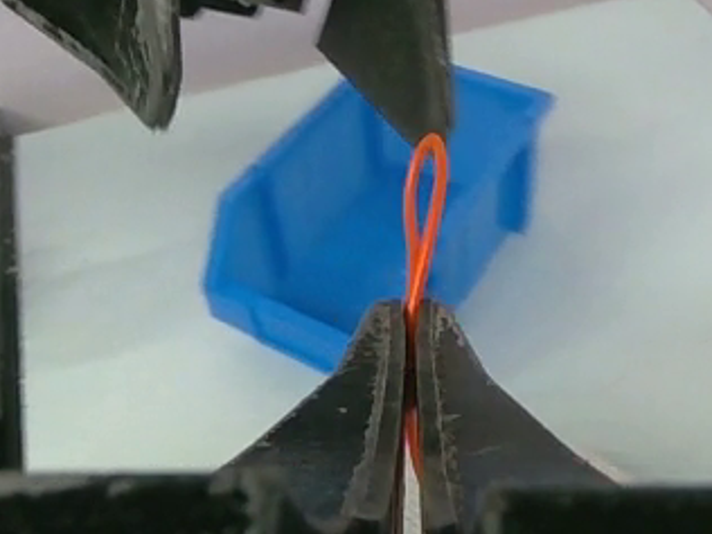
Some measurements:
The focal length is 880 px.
What's the camera depth reading for pixel (613,197)? Use millimetres.
709 millimeters
What's the camera depth reading for pixel (66,149)? Use millimetres.
813 millimeters
What's the camera depth reading for pixel (174,460)? Use millimetres.
584 millimeters
What's the camera depth reading for pixel (381,129)? Use millimetres.
725 millimeters
